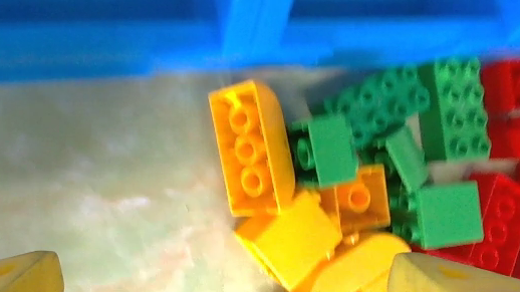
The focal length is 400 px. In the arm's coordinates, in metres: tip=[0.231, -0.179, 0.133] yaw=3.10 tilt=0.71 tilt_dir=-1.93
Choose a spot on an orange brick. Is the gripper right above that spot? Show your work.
Orange brick: at (250, 150)
Spot straight below the gripper: (167, 213)
Gap right in the picture ≈ 0.039 m
Gap up in the picture ≈ 0.034 m
Picture right, in the arm's axes = (cos(yaw), sin(yaw)) = (cos(3.10), sin(3.10)) = (-0.999, 0.042)
Picture up, in the arm's axes = (-sin(yaw), cos(yaw)) = (-0.042, -0.999)
Move = gap right × picture right + gap up × picture up = 0.039 × (-0.999, 0.042) + 0.034 × (-0.042, -0.999) = (-0.040, -0.032) m
Goal = tip + move = (0.231, -0.179) + (-0.040, -0.032) = (0.191, -0.211) m
Length of the move = √((-0.040)² + (-0.032)²) = 0.051 m
Lined up (within 0.02 m)? 0.051 ≥ 0.02, so no
